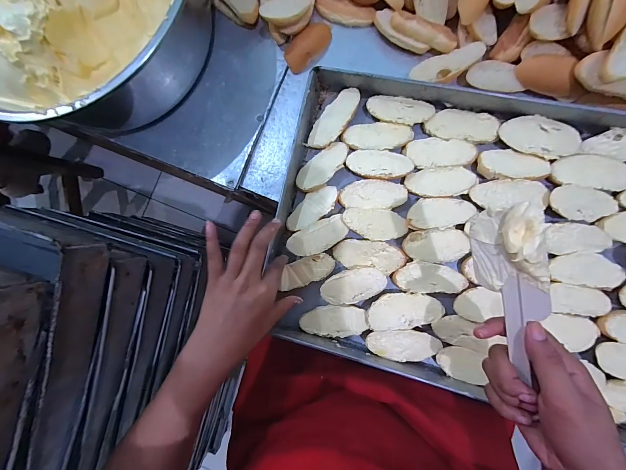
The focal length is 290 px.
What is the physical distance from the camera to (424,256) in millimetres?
387

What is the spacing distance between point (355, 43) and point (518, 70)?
23.0cm

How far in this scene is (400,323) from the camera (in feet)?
1.23

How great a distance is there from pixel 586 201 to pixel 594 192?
0.02 meters

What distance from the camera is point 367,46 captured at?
0.44 meters

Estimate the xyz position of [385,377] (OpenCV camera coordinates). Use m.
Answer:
(0.096, 0.189, 0.387)

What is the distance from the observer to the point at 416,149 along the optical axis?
0.40 metres

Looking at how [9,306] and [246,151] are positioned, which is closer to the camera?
[9,306]

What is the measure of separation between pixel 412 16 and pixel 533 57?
168mm

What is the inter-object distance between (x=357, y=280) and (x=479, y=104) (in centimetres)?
28.6

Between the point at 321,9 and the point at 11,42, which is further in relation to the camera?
the point at 321,9

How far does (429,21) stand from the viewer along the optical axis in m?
0.40

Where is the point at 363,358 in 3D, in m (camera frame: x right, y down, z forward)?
(0.063, 0.154, 0.365)

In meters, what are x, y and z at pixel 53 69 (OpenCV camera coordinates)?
(-0.298, -0.190, 0.335)

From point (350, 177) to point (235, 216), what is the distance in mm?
734

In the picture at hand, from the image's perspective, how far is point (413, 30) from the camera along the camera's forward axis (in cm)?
40.5

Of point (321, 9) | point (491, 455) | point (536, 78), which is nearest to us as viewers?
point (491, 455)

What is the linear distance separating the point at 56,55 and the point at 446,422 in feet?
2.07

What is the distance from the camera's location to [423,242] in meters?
0.39

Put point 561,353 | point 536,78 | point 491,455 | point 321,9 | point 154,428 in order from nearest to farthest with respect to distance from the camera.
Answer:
point 561,353
point 154,428
point 491,455
point 536,78
point 321,9

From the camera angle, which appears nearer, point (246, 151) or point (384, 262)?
point (384, 262)

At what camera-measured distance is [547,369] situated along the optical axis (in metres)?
0.22

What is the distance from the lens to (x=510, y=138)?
37.9 cm
